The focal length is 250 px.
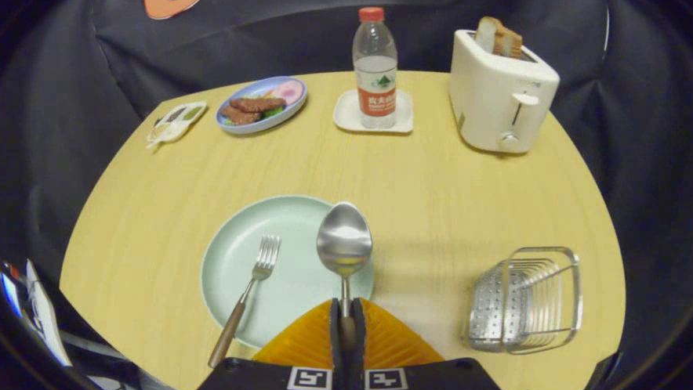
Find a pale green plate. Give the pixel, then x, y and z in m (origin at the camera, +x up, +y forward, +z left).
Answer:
(293, 297), at (-0.131, 0.257, 0.060)

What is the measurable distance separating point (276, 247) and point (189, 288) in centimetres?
15.5

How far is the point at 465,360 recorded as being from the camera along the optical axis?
61mm

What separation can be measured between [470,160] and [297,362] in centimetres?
36.9

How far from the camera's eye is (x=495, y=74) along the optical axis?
0.235 meters

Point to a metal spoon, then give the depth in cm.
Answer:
(345, 242), 16.5 cm

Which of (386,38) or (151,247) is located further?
(151,247)

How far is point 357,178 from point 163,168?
427 mm

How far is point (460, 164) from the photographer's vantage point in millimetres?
346

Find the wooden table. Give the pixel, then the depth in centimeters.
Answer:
(430, 195), 32.3 centimeters

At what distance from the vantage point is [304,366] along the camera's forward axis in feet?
0.231

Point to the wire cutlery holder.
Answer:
[527, 297]

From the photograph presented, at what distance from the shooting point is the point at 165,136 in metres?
0.489

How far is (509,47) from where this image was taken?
0.806 feet

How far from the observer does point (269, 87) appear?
1.755ft

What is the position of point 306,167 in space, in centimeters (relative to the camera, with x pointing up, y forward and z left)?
(4.7, 38.2, 6.1)

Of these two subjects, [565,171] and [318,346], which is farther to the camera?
[565,171]

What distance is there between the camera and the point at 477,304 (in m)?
0.212

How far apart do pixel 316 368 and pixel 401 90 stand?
54.4 centimetres

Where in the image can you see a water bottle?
(375, 70)

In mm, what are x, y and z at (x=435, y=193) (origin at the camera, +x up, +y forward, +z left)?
(2, 322, -118)

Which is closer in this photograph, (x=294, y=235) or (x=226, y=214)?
(x=294, y=235)

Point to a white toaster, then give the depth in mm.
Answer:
(500, 94), 253 mm
